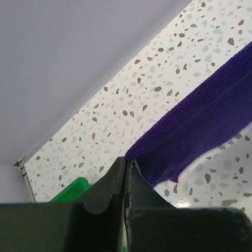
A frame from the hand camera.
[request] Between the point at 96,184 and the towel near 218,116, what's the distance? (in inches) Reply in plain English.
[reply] Measured point to point, the point at 96,184 and the towel near 218,116 are 4.2 in apart.
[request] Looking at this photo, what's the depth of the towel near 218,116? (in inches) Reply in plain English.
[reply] Looking through the camera, the towel near 218,116 is about 5.9 in away.
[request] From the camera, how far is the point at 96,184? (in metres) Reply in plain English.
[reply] The point at 96,184 has a depth from the camera of 0.096 m.
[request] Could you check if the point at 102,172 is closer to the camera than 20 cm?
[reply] Nope.
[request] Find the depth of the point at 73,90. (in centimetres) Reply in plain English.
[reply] The estimated depth of the point at 73,90 from the camera is 65.2 cm.
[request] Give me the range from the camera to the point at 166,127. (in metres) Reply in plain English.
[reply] The point at 166,127 sits 0.143 m from the camera.
